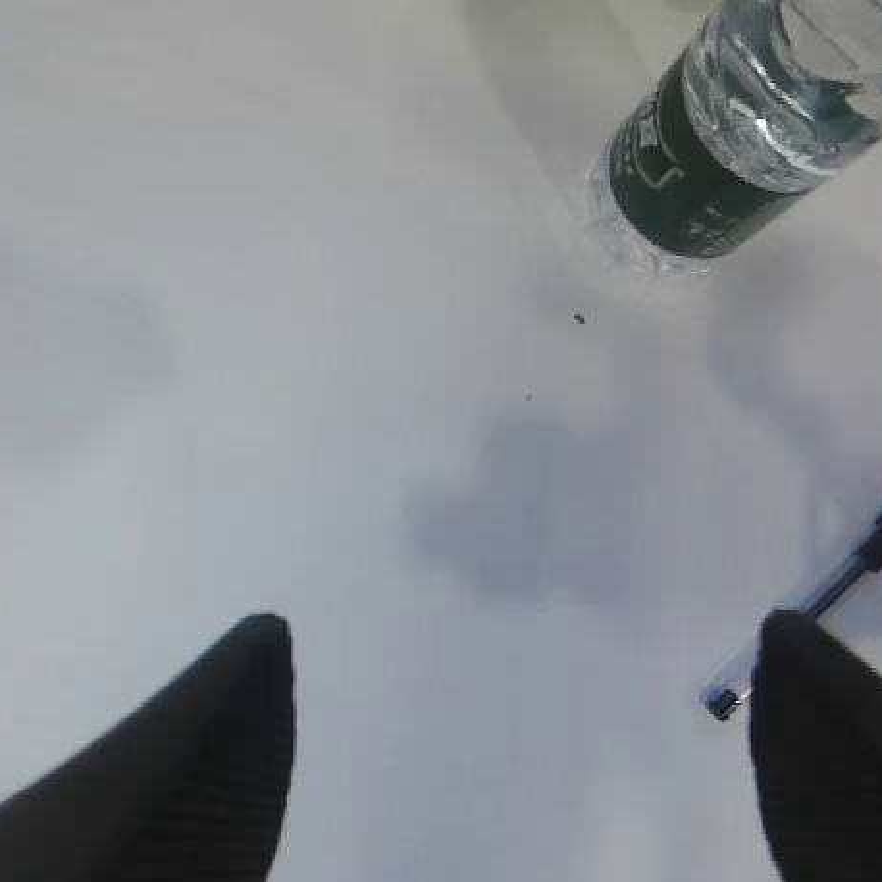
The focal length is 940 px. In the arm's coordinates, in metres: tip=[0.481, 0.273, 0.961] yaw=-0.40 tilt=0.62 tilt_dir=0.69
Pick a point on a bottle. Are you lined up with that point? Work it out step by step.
Bottle: pixel (782, 91)
Spot straight below the gripper: (322, 630)
Error right in the picture: about 0.097 m
Error up in the picture: about 0.141 m
Picture right, in the arm's axes = (cos(yaw), sin(yaw)) = (cos(-0.40), sin(-0.40)) = (0.921, -0.389)
Picture up, in the arm's axes = (-sin(yaw), cos(yaw)) = (0.389, 0.921)
Move = error right * picture right + error up * picture up = 0.097 * (0.921, -0.389) + 0.141 * (0.389, 0.921) = (0.144, 0.092) m
Target = tip + move = (0.481, 0.273) + (0.144, 0.092) = (0.625, 0.365) m
Length of the move = sqrt(0.144^2 + 0.092^2) = 0.171 m
Lined up (within 0.02 m)? 0.171 >= 0.02, so no
